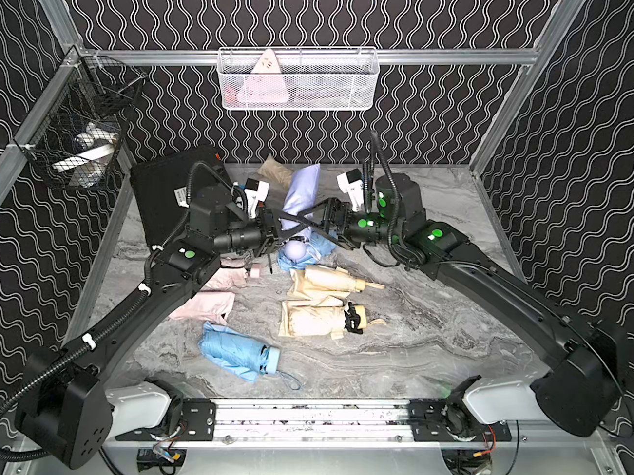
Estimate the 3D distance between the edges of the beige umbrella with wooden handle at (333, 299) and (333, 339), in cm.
9.3
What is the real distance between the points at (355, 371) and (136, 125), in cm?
95.2
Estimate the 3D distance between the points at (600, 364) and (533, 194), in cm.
68.8
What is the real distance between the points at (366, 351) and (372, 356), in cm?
1.7
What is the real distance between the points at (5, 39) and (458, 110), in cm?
114.9
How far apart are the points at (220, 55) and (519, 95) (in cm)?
83.6
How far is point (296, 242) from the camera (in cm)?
68.2
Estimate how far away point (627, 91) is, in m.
0.712
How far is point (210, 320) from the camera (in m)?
0.879
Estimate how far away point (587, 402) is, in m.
0.411
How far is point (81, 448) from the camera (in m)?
0.417
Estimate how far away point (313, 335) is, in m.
0.868
